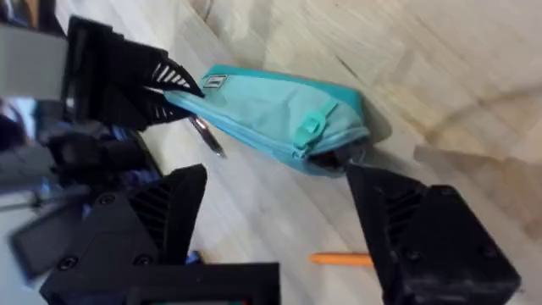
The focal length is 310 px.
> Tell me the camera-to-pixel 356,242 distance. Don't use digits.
thirty-one centimetres
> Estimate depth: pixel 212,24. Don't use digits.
forty-one centimetres
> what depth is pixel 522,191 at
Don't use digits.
twenty-one centimetres
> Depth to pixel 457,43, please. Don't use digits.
twenty-three centimetres
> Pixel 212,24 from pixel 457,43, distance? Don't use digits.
twenty-nine centimetres
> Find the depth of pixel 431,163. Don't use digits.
twenty-five centimetres
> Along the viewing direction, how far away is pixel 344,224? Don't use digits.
thirty-two centimetres
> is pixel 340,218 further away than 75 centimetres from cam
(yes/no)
no
